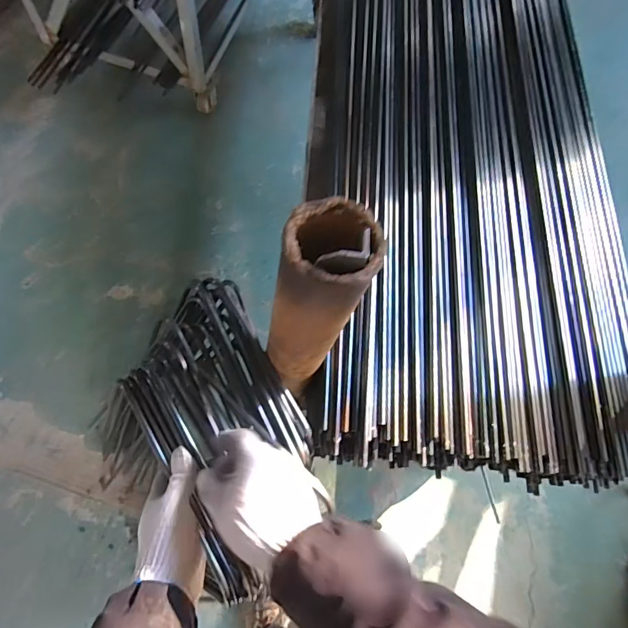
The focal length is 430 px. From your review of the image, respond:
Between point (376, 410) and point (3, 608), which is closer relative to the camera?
point (376, 410)

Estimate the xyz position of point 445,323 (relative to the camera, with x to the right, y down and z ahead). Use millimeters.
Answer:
(206, 15, 675)

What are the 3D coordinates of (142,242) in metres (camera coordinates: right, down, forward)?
(-0.594, -0.247, 1.494)

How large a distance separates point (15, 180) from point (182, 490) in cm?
156.1

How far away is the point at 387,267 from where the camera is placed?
706 mm

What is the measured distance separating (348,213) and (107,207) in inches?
56.23

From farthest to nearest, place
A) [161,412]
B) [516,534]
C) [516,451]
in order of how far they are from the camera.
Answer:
[516,534] → [516,451] → [161,412]

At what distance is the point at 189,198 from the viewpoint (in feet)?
5.193

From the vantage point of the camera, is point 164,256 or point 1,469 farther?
point 164,256

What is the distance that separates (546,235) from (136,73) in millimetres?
1521

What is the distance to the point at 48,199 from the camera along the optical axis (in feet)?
5.008

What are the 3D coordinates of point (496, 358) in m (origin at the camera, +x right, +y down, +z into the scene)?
(0.278, 0.068, 0.654)

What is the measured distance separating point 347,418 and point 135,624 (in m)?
0.334

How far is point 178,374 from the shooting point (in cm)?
59.4

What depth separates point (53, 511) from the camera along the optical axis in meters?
1.166

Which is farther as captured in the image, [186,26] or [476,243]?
[186,26]

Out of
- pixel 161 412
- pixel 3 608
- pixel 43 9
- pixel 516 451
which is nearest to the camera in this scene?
pixel 161 412

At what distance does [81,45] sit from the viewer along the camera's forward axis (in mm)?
1564

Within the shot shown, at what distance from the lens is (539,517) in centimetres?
130.5

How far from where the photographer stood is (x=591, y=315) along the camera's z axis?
2.334ft

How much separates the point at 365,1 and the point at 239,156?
82.6cm

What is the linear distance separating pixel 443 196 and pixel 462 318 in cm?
23.4

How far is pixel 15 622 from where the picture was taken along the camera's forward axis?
42.33 inches
